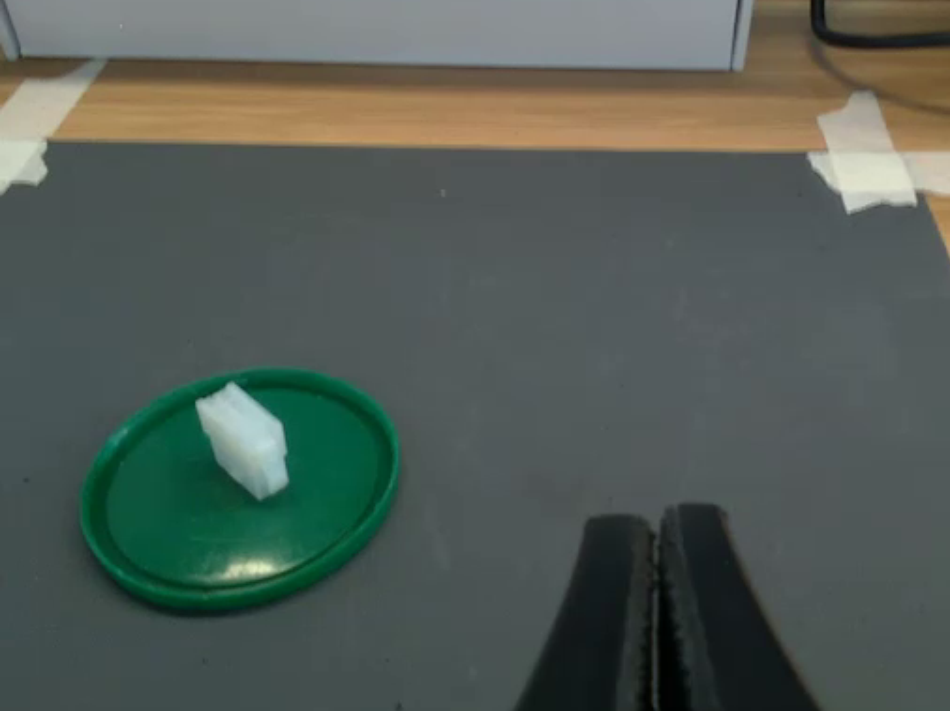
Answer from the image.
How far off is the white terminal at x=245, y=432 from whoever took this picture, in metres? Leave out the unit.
0.321
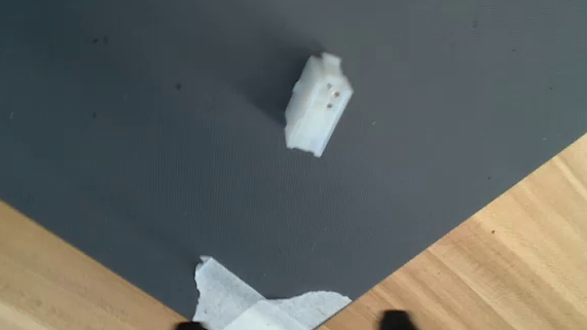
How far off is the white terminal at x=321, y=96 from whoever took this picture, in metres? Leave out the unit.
0.197
